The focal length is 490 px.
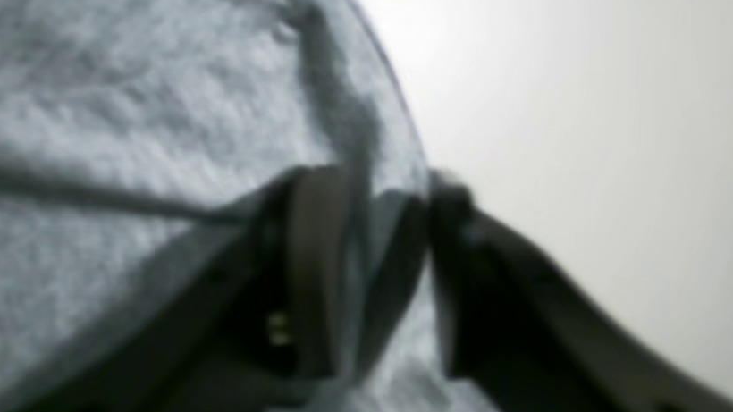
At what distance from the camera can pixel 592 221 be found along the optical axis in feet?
0.484

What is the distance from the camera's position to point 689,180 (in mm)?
170

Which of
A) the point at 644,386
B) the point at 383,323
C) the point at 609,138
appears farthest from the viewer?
the point at 609,138

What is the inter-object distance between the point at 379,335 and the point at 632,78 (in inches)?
4.60

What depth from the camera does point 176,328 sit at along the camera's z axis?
0.231 feet

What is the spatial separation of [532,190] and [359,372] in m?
0.070

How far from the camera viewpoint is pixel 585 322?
0.068 metres

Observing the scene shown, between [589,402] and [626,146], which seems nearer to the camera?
[589,402]

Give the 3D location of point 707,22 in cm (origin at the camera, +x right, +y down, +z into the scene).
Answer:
(12.0, -6.4, 17.1)

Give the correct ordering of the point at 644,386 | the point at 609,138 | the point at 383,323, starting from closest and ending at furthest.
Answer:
the point at 644,386, the point at 383,323, the point at 609,138

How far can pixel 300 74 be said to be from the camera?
10.0 cm

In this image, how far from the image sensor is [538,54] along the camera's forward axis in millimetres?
135

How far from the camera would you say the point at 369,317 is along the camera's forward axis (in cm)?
10.3

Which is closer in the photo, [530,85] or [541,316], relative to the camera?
[541,316]

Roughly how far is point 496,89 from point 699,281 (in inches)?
4.64

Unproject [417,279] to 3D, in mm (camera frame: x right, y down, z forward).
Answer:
(11, 16, 107)

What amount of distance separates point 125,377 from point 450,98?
92 mm

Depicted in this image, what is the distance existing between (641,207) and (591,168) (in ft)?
0.093

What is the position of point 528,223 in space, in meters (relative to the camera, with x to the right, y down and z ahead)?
(0.045, 0.005, 0.135)

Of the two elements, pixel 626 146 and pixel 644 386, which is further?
pixel 626 146

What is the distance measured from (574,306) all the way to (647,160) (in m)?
0.111

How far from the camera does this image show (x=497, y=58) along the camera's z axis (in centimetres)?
12.8

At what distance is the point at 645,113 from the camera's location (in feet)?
0.516
